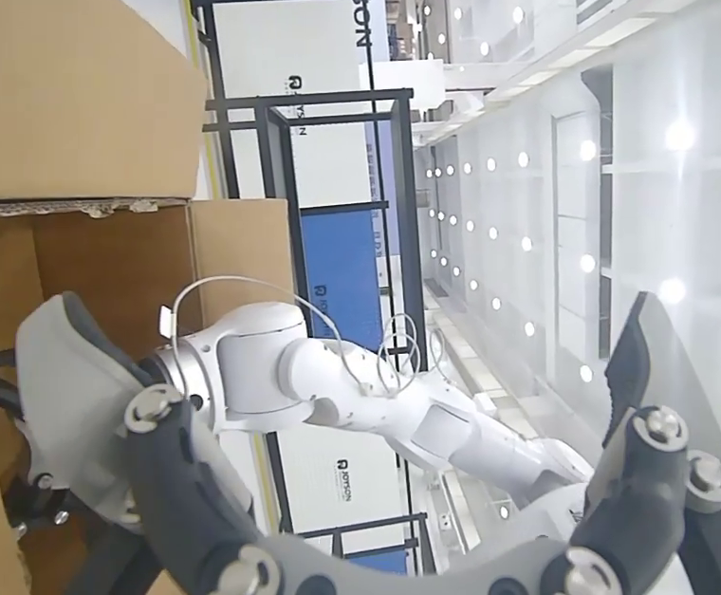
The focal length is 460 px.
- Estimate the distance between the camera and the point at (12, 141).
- 0.2 m
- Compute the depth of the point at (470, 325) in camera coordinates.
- 7.1 m
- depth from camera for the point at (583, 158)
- 5.1 m
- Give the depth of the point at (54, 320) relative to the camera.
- 0.1 m
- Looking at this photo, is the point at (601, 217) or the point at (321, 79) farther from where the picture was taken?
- The point at (601, 217)
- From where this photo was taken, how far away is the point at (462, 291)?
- 7.2 m
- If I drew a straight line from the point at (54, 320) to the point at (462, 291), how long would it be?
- 7.3 m
